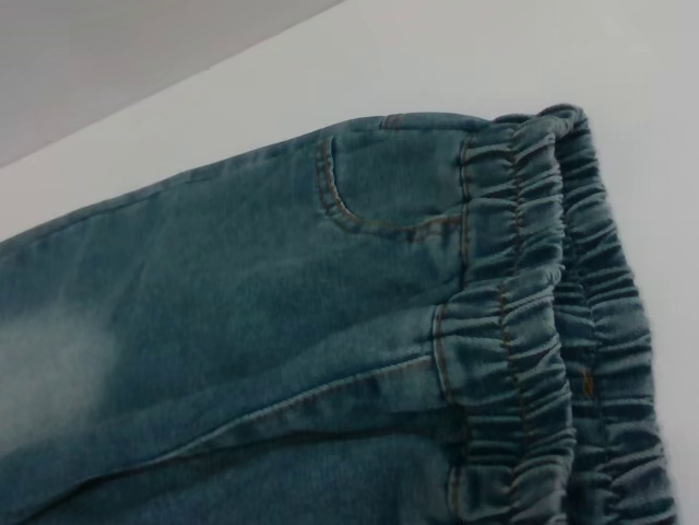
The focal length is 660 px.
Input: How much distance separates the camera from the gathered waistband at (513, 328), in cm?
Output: 24.8cm.
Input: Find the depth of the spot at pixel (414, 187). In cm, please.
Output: 31.5cm.
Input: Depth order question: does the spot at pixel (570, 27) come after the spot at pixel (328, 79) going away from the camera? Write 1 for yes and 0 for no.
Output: 0
